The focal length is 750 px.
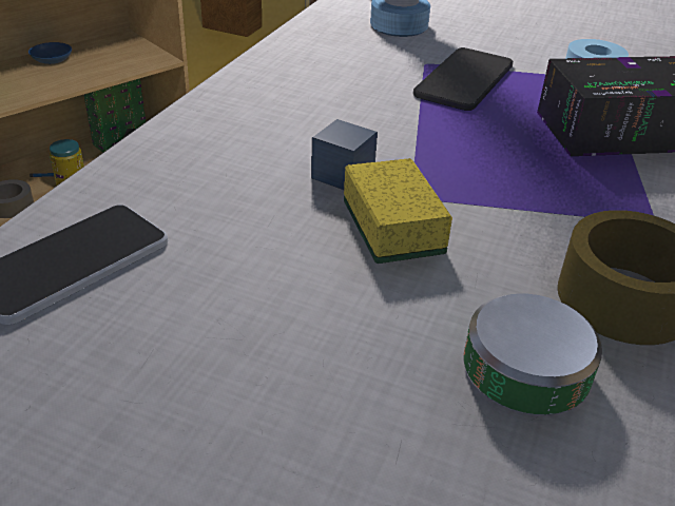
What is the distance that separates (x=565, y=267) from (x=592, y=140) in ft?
0.741

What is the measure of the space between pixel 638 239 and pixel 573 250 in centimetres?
7.4

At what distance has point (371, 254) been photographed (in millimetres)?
593

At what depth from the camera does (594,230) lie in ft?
1.838

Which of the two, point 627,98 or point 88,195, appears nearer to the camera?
point 88,195

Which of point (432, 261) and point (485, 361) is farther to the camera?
point (432, 261)

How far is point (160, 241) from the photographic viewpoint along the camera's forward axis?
588mm

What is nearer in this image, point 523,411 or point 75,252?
point 523,411

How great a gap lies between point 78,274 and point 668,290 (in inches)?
16.39

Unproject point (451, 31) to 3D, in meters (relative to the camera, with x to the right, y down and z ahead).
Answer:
(0.152, -0.295, 0.990)

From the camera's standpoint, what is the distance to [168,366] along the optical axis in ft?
1.616

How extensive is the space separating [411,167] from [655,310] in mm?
230

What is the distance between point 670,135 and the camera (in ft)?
2.412

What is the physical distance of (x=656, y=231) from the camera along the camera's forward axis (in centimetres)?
56.4

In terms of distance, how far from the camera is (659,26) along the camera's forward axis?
103.4 centimetres

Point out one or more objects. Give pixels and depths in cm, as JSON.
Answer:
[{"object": "sponge", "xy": [397, 211], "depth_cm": 58.2}, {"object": "cube", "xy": [341, 151], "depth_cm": 64.8}, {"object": "phone", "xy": [463, 79], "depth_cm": 84.9}]

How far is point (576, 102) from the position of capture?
0.714m

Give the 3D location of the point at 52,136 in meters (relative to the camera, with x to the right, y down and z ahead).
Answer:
(-0.855, -0.349, 2.233)
